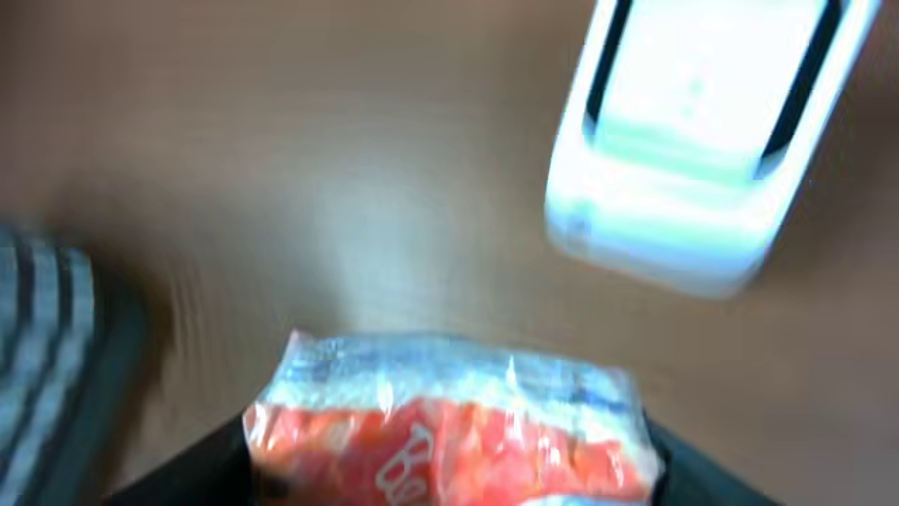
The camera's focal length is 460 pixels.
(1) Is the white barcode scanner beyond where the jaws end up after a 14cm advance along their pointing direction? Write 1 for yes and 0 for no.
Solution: 0
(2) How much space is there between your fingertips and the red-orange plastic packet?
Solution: 3.0cm
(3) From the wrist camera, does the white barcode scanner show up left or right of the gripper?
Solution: right
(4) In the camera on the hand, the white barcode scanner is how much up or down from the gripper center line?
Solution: 3.8cm up
